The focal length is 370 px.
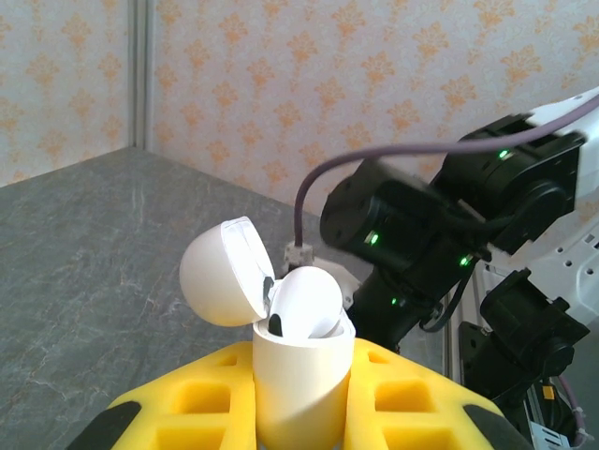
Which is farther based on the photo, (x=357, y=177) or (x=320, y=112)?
(x=320, y=112)

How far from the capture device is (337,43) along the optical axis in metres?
0.64

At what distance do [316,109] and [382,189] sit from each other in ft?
1.65

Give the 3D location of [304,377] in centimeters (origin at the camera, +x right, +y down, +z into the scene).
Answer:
(0.2, 2.8, 6.7)

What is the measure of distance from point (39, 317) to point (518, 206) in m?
0.46

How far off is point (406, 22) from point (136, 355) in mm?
619

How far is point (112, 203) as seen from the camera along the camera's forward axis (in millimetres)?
606

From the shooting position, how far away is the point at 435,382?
68mm

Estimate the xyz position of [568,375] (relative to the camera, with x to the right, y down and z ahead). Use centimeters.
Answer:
(37.4, 20.4, 49.9)

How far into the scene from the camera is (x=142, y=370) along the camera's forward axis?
0.37 m

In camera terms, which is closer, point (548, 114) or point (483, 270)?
point (548, 114)

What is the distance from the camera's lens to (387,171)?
241 millimetres

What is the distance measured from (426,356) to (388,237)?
0.954ft

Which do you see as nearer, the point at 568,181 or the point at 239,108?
the point at 568,181

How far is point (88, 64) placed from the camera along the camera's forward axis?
0.68 meters

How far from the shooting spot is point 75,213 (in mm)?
560

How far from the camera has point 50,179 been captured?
625 millimetres

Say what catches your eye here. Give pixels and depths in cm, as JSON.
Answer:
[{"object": "seated earbud", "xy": [306, 298], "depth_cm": 7.6}, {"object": "white charging case", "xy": [298, 375], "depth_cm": 6.7}, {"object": "grey table", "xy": [94, 243], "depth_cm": 51.2}, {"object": "lid", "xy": [220, 272], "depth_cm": 6.7}]
